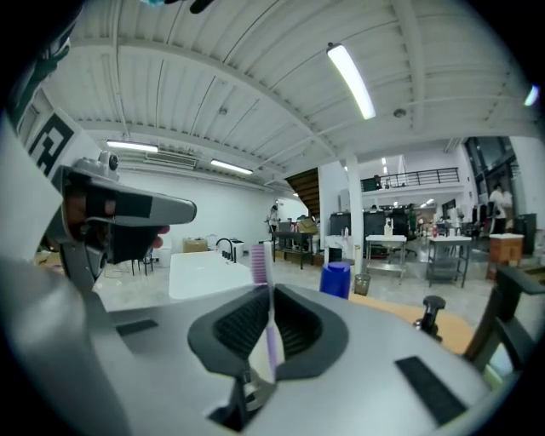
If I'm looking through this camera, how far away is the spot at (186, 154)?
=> 282.5 cm, roughly.
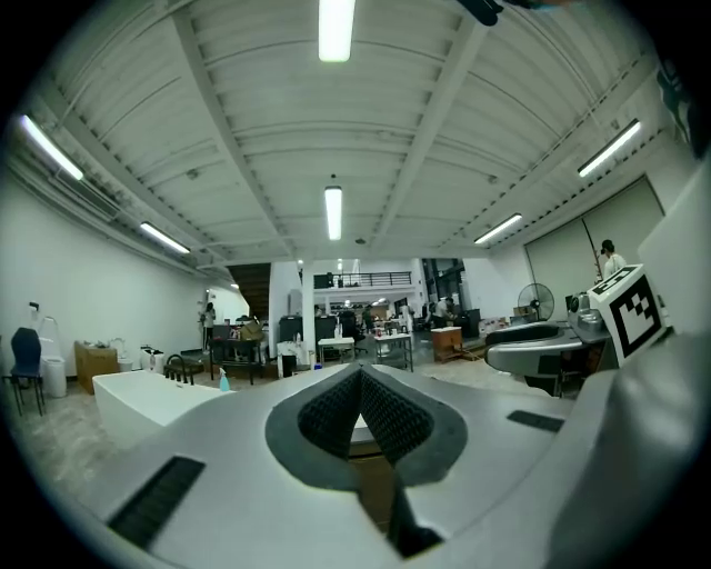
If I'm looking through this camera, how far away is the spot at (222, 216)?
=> 226.7 cm, roughly.
